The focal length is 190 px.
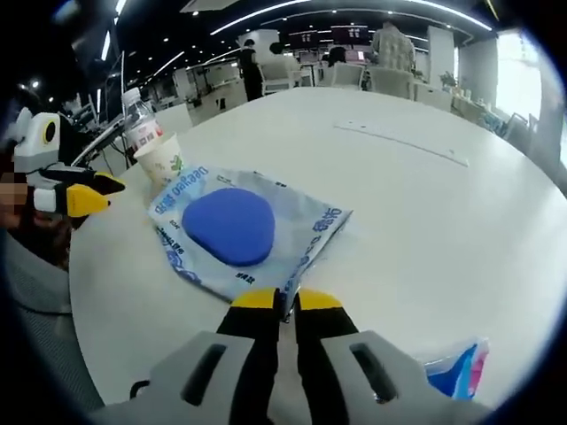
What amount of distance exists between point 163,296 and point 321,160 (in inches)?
9.94

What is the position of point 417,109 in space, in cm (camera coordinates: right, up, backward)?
(46.9, 35.6, -47.6)

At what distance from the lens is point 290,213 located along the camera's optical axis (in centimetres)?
16.8

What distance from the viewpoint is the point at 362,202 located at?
18.7 centimetres

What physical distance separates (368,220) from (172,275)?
0.197 metres

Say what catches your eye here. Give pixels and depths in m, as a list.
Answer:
- flat packet [252,235]: 0.156 m
- paper cup [165,159]: 0.203 m
- bottle [143,124]: 0.204 m

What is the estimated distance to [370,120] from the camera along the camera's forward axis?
37.3cm

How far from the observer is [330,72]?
6.263ft

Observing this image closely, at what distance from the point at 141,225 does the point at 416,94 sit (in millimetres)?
3074

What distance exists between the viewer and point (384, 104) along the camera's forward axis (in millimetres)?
494

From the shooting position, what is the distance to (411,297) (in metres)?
0.107

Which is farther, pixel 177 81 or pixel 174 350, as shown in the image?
pixel 177 81

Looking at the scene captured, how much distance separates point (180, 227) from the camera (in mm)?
177

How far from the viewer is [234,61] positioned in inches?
149.24

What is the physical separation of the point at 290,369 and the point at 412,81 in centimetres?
212.9

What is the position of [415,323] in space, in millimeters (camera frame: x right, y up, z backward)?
(93, -83, -91)

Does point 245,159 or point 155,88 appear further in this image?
point 155,88

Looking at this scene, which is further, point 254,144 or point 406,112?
point 406,112
